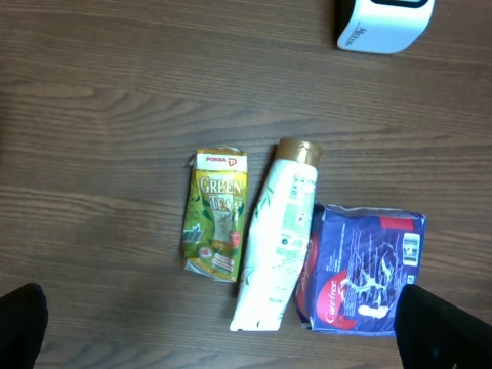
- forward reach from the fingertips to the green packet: 22.2 cm
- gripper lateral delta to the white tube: right by 6.8 cm
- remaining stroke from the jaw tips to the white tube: 22.7 cm
